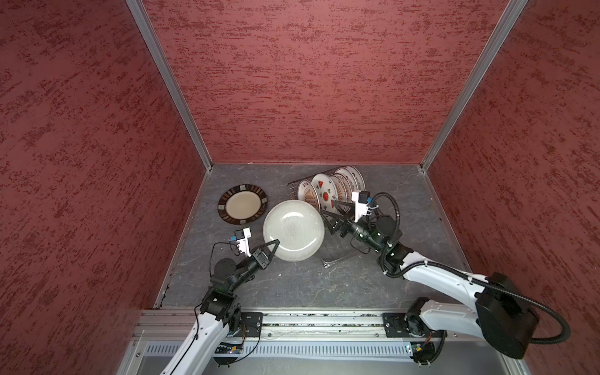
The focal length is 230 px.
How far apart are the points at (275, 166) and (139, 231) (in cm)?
67.2
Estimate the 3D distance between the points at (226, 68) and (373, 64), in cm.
57.1
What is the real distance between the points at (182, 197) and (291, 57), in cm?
76.4
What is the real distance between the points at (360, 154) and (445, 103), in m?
0.442
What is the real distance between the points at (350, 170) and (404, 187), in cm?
38.9
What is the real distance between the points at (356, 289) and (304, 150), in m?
0.713
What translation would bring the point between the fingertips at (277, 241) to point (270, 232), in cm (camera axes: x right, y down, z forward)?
-2.1, -3.1, -0.9
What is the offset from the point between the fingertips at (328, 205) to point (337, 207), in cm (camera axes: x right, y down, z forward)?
3.6, 0.9, 3.8
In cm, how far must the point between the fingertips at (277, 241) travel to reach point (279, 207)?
11.6
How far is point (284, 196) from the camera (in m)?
1.121
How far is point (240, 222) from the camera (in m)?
0.992
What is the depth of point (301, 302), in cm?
80.2
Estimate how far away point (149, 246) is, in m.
0.807
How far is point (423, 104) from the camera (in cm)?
101.3
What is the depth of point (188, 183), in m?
1.086
